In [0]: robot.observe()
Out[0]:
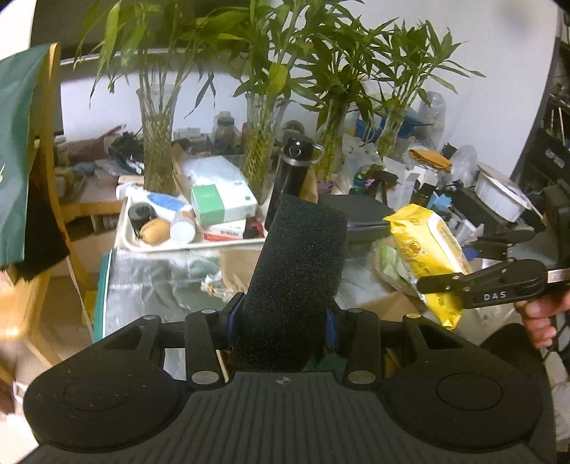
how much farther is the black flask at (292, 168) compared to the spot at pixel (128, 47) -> around 9.0 inches
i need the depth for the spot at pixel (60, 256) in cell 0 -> around 19.2 inches
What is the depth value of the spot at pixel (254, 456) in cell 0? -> around 1.4 inches
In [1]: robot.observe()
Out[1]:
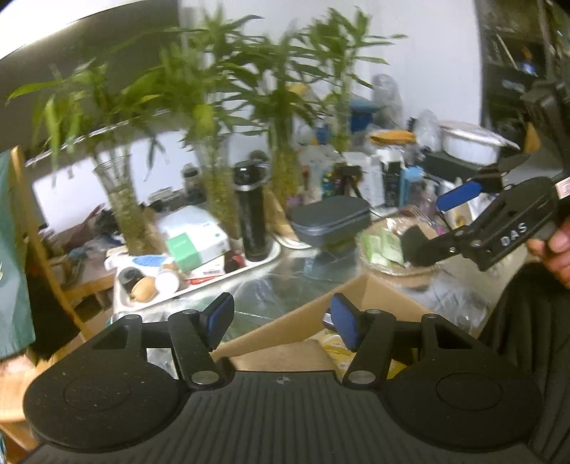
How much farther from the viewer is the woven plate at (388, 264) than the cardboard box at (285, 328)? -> around 11.4 inches
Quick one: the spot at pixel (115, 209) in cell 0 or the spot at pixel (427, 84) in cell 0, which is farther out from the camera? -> the spot at pixel (427, 84) in cell 0
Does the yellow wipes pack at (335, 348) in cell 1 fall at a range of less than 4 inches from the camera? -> no
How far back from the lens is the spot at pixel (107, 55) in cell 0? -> around 11.8 inches
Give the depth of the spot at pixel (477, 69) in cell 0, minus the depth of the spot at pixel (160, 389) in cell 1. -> 34.0 inches
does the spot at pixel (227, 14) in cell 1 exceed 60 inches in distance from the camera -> no
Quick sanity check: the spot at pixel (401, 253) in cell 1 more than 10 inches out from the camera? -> yes
